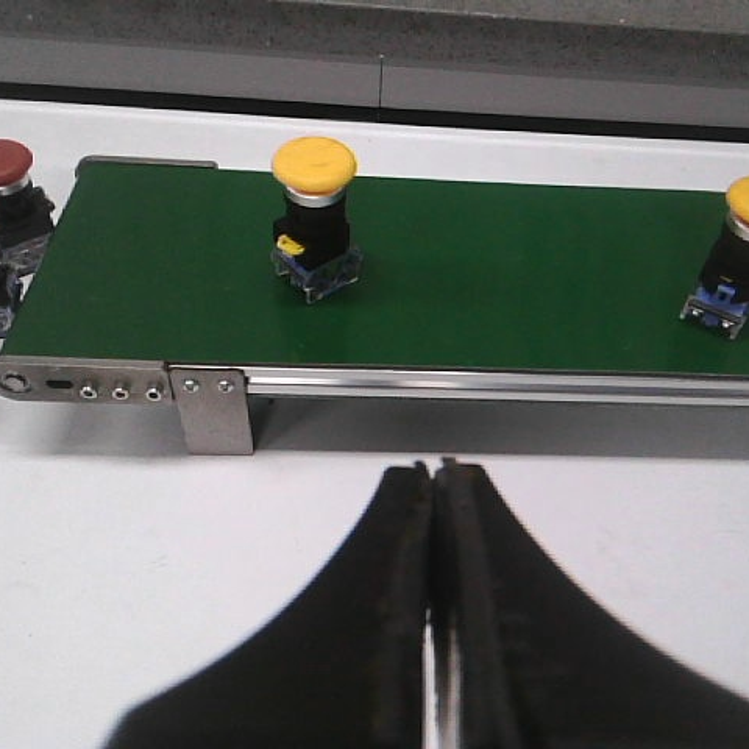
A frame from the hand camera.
Prompt: Pick the nearer of the green conveyor belt at [487, 276] and the yellow button at [308, 164].
a. the yellow button
b. the green conveyor belt
Response: a

Prompt: Can you estimate how wide the yellow button at [308, 164] actually is?
a. 74 millimetres
b. 37 millimetres
c. 53 millimetres
Response: b

